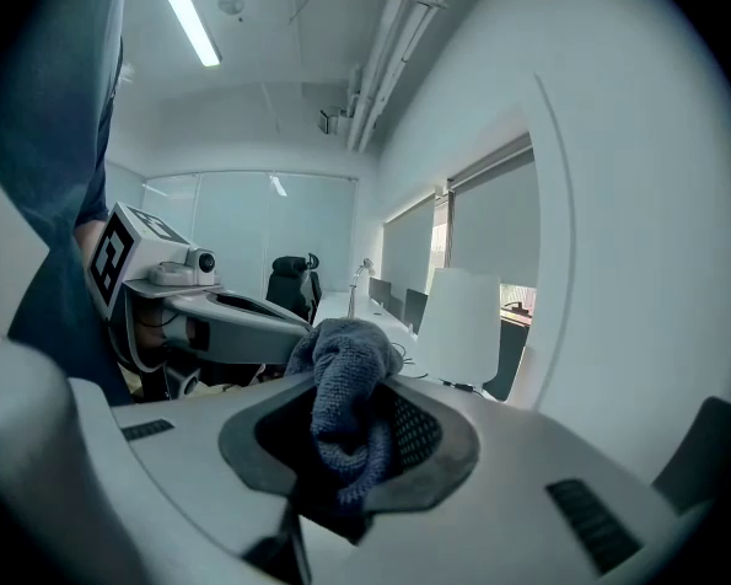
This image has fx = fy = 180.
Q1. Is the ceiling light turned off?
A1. No, the ceiling light is on.

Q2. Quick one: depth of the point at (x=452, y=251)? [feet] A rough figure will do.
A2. The distance between the lens and the point at (x=452, y=251) is 4 ft.

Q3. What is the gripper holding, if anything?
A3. A bluish-grey towel-like cloth

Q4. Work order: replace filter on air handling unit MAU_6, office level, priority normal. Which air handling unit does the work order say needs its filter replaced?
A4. MAU_6

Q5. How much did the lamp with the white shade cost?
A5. I can't tell its price from the photo.

